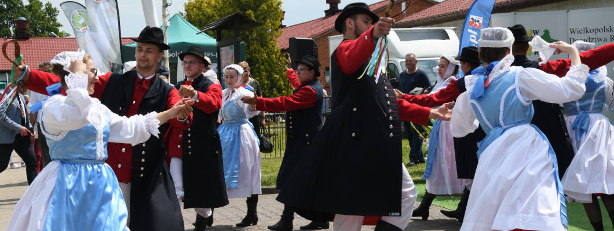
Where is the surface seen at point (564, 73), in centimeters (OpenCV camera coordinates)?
(200, -32, 476)

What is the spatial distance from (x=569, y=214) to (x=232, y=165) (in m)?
3.86

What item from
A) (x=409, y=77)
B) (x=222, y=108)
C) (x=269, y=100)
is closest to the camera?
(x=269, y=100)

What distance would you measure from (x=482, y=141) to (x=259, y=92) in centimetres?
714

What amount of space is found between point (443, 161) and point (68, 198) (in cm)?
477

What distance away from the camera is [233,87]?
23.1ft

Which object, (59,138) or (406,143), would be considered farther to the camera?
(406,143)

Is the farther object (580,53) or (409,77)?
(409,77)

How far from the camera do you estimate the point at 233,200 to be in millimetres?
8737

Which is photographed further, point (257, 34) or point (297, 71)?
point (257, 34)

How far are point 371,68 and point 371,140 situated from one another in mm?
485

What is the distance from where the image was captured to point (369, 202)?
3892mm

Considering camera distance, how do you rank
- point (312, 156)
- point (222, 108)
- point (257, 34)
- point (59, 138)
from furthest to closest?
1. point (257, 34)
2. point (222, 108)
3. point (312, 156)
4. point (59, 138)

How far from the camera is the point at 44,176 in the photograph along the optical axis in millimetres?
3448

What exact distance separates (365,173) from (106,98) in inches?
74.5

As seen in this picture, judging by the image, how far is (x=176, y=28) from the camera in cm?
1651

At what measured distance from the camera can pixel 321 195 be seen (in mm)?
3959

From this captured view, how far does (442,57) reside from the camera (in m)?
7.83

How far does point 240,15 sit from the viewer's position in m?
10.8

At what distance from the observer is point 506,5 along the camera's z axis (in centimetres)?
1524

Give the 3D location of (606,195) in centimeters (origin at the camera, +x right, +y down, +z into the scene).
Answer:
(270, 73, 554)

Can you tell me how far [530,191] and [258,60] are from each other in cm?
2630

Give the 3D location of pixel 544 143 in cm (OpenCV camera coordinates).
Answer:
(152, 18, 392)
